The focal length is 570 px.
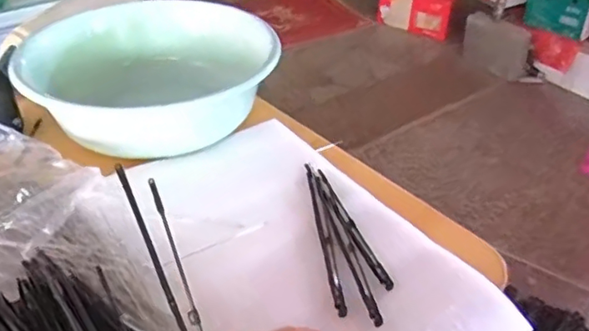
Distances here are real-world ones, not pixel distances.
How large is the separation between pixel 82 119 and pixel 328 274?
0.31 metres

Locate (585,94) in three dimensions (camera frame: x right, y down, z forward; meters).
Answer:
(1.164, -0.284, 2.286)

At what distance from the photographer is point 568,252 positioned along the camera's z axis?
1.59 metres

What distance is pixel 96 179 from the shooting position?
0.54 m

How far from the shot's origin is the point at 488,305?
0.48 m

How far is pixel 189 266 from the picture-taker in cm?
50.5

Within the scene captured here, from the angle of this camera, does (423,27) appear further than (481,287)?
Yes

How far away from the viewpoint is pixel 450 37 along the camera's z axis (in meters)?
2.46

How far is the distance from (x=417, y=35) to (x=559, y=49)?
23.38 inches

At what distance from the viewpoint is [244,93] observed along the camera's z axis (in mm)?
675

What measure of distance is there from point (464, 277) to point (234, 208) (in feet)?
0.75

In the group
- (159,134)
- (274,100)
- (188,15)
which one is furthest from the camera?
(274,100)

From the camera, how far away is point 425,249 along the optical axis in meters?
0.53

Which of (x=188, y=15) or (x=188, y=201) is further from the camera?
(x=188, y=15)

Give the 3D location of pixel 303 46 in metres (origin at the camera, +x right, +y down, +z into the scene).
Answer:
(0.038, -0.517, 2.477)

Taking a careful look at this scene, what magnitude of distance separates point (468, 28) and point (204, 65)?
1.89m

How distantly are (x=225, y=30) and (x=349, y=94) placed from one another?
1810mm

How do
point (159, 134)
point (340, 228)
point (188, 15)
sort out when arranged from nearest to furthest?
point (340, 228), point (159, 134), point (188, 15)

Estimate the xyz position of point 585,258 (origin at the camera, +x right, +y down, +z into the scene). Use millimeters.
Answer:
(804, 256, 1578)

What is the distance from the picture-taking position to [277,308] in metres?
0.48

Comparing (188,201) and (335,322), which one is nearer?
(335,322)

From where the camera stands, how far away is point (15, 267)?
0.48 metres

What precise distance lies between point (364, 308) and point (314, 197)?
14.4cm
